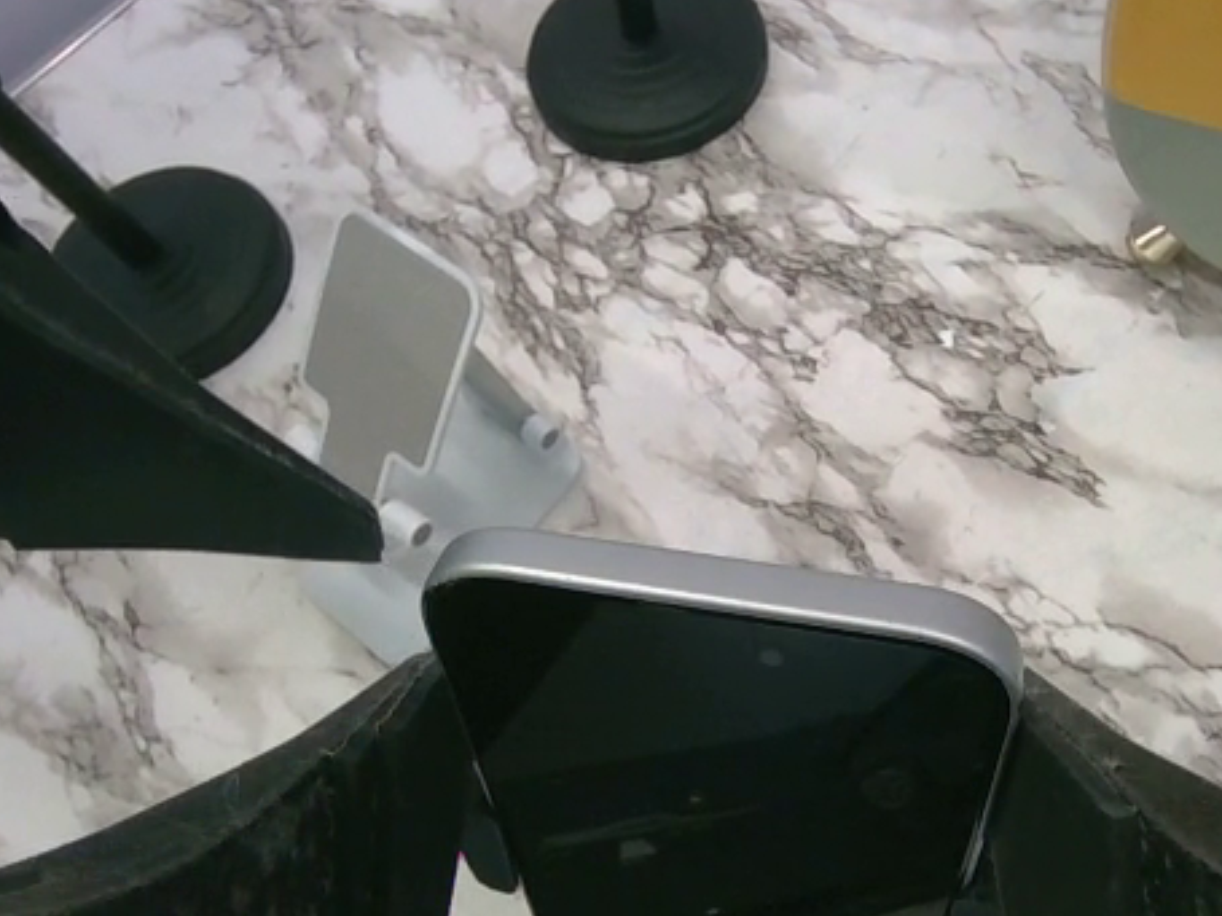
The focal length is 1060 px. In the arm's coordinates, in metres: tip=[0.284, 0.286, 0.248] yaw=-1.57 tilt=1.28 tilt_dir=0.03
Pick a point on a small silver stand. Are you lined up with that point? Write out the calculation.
Small silver stand: at (425, 433)
Spot straight below the gripper: (724, 685)
Offset right in the image ≈ -0.114 m
Offset up in the image ≈ 0.125 m
Image right, in the arm's axes = (cos(yaw), sin(yaw)) = (cos(-1.57), sin(-1.57)) = (0.001, -1.000)
Image up, in the arm's axes = (-sin(yaw), cos(yaw)) = (1.000, 0.001)
Move = offset right × image right + offset up × image up = -0.114 × (0.001, -1.000) + 0.125 × (1.000, 0.001) = (0.125, 0.114) m
New position = tip + move = (0.284, 0.286) + (0.125, 0.114) = (0.409, 0.400) m
Length of the move = √(0.125² + 0.114²) = 0.169 m
Lined up (within 0.02 m)? 0.169 ≥ 0.02, so no
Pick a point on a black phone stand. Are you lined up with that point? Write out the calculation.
Black phone stand: at (645, 63)
Spot straight below the gripper: (724, 685)
Offset right in the image ≈ -0.065 m
Offset up in the image ≈ 0.346 m
Image right, in the arm's axes = (cos(yaw), sin(yaw)) = (cos(-1.57), sin(-1.57)) = (0.001, -1.000)
Image up, in the arm's axes = (-sin(yaw), cos(yaw)) = (1.000, 0.001)
Move = offset right × image right + offset up × image up = -0.065 × (0.001, -1.000) + 0.346 × (1.000, 0.001) = (0.346, 0.065) m
New position = tip + move = (0.284, 0.286) + (0.346, 0.065) = (0.630, 0.351) m
Length of the move = √(0.346² + 0.065²) = 0.352 m
Lined up (within 0.02 m)? 0.352 ≥ 0.02, so no
